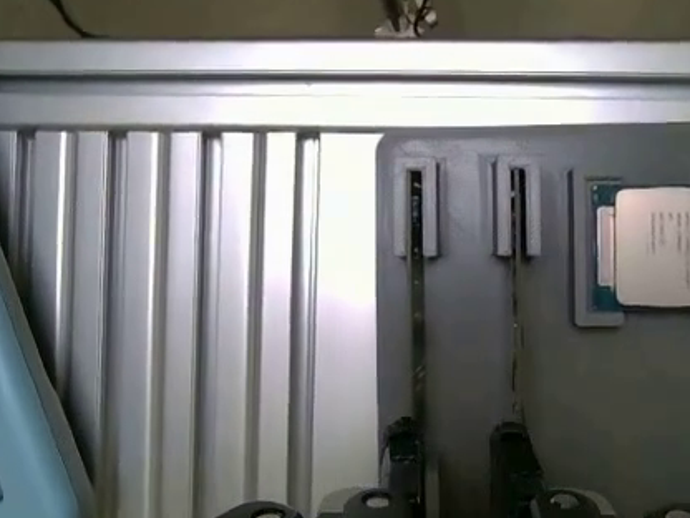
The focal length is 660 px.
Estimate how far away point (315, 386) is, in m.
0.257
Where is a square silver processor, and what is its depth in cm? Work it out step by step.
Position in the image: (669, 239)
Opposite edges: (668, 186), (668, 306)
Apparent span = 306 − 186 = 120 px
Real span ≈ 4.2 cm
Distance from the camera = focal length × real span ÷ apparent span = 660 × 4.2 ÷ 120 = 23.1 cm
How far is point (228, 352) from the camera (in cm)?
26.1
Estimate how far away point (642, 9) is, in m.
1.067
